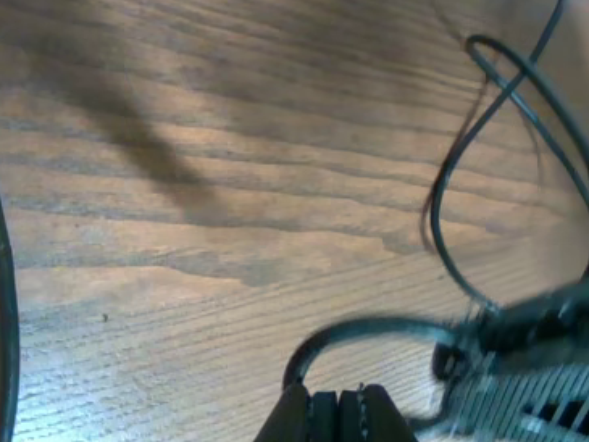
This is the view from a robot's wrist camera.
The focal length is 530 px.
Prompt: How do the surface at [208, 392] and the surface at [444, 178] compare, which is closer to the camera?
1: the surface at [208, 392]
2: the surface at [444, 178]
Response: 1

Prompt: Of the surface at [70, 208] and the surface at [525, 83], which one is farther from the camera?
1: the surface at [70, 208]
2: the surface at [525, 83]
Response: 2

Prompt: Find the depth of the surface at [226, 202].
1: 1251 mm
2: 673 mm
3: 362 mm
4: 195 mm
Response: 4

